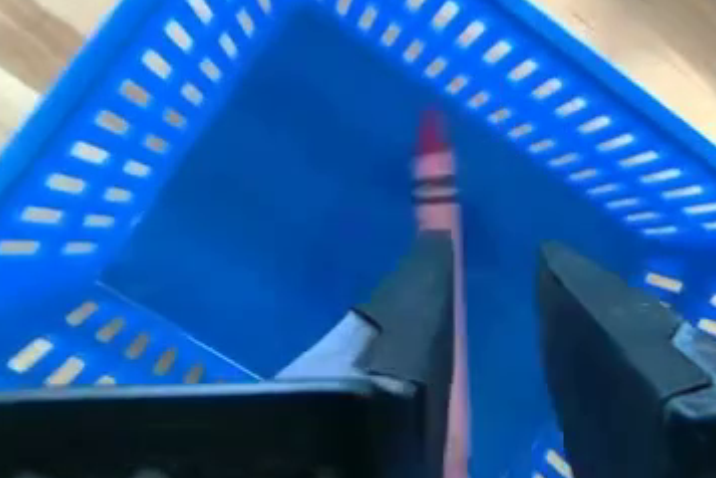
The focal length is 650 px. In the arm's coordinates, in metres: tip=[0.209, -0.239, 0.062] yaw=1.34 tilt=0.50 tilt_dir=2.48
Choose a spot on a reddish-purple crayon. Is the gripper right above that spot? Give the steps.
Reddish-purple crayon: pixel (432, 181)
Spot straight below the gripper: (427, 243)
Error right in the image ≈ -0.001 m
Error up in the image ≈ 0.016 m
Image right, in the arm's axes = (cos(yaw), sin(yaw)) = (cos(1.34), sin(1.34)) = (0.229, 0.973)
Image up, in the arm's axes = (-sin(yaw), cos(yaw)) = (-0.973, 0.229)
Move = error right × image right + error up × image up = -0.001 × (0.229, 0.973) + 0.016 × (-0.973, 0.229) = (-0.016, 0.003) m
Target = tip + move = (0.209, -0.239) + (-0.016, 0.003) = (0.193, -0.236) m
Distance to move = √((-0.016)² + 0.003²) = 0.016 m
Lined up (within 0.02 m)? 0.016 < 0.02, so yes
